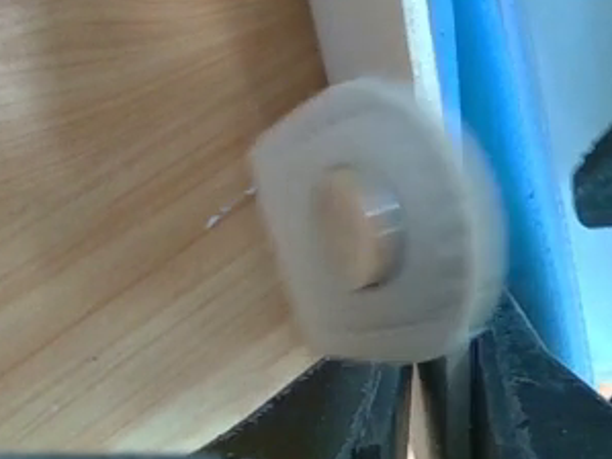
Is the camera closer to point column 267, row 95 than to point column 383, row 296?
nope

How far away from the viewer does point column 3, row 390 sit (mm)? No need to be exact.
160mm

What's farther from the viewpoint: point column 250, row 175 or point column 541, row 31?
point column 250, row 175

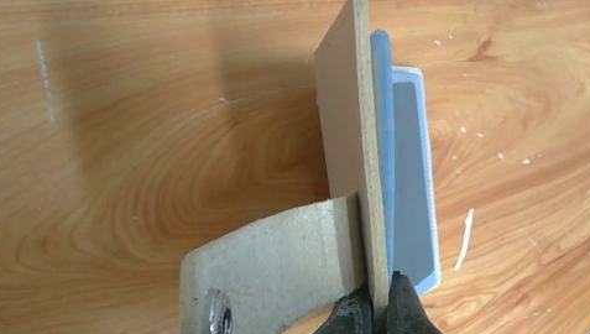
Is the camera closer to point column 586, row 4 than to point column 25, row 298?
nope

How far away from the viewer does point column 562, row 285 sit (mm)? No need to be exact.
320mm

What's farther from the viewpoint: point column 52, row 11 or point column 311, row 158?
point column 311, row 158

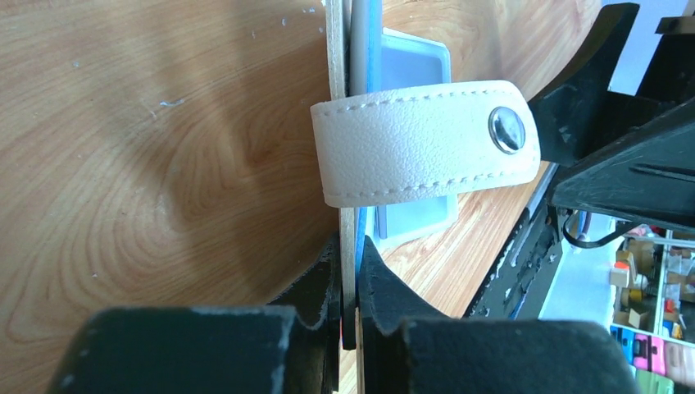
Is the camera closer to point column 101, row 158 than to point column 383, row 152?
nope

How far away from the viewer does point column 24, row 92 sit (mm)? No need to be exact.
80mm

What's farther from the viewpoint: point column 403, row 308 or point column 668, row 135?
point column 668, row 135

